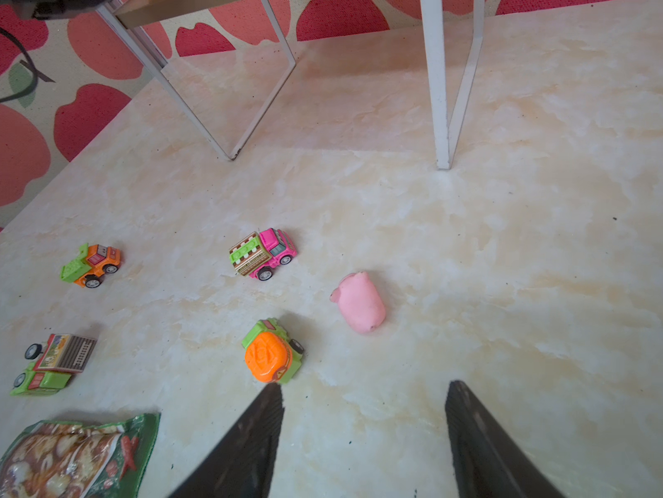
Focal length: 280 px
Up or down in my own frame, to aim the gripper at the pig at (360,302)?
In the end effector's frame, pointing straight at the pig at (360,302) requires the gripper to move down.
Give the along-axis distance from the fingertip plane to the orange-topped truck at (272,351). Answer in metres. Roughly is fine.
The orange-topped truck at (272,351): 0.07 metres.
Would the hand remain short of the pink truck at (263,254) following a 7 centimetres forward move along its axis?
Yep.
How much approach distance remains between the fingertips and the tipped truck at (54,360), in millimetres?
The tipped truck at (54,360): 119 millimetres.
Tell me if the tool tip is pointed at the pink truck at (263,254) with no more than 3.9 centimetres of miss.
Nope.
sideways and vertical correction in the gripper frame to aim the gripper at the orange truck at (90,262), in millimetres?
You'd move 303 millimetres to the left and 78 millimetres down.
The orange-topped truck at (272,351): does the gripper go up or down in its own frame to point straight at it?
The gripper should go down.
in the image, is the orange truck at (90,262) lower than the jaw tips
Nope.
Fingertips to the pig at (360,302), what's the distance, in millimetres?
About 104 millimetres from the pig at (360,302).
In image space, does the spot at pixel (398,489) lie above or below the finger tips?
In the picture, the spot at pixel (398,489) is below the finger tips.
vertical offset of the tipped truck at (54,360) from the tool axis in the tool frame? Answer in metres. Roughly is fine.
It's 0.12 metres down.
